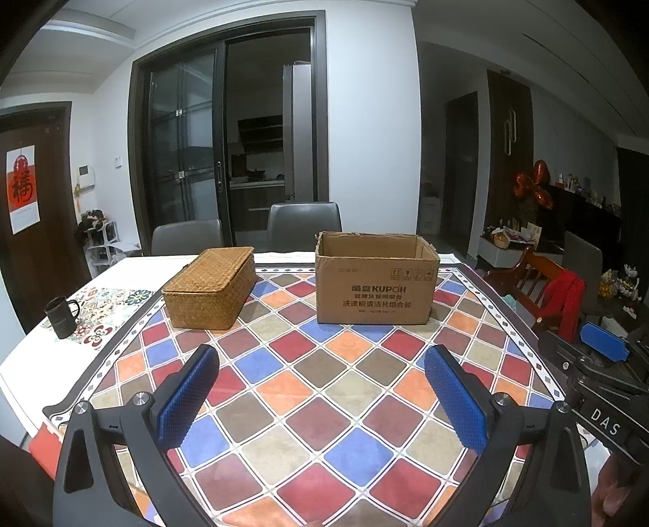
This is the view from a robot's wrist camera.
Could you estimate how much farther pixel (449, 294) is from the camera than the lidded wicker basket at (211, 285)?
Pixel (449, 294) sits 14 cm further back.

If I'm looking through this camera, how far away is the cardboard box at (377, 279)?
Estimated at 45 cm.

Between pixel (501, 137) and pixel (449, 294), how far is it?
It's about 245 cm.

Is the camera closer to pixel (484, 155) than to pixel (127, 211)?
No.

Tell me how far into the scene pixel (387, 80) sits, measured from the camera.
Depth: 116 cm.

